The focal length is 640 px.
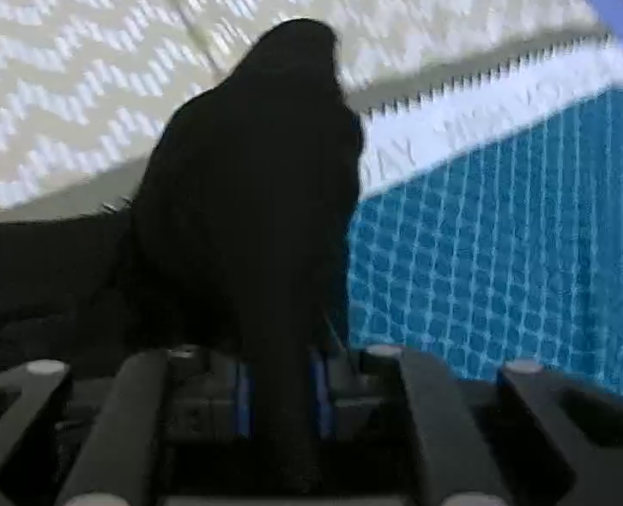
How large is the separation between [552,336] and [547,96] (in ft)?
0.57

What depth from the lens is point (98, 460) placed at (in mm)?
71

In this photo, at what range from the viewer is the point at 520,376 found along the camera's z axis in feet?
0.31

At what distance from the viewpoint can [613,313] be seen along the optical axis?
340 mm

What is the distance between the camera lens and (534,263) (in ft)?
1.11

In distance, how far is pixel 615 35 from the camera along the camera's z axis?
1.581 ft

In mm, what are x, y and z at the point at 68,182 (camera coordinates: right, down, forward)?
(-109, -30, 271)

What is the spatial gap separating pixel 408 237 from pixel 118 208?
142mm

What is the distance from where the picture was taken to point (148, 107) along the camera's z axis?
30.2cm

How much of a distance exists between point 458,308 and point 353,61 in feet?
0.51

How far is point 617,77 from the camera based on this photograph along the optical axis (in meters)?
0.45

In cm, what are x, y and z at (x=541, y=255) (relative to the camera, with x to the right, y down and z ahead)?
(12.8, 0.3, 34.3)

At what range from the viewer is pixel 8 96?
0.28 metres

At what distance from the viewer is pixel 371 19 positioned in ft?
1.26

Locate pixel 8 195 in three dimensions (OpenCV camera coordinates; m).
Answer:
(-0.133, -0.022, 0.258)

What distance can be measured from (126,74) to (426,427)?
0.904 ft

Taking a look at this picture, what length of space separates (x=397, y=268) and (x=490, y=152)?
0.11 m
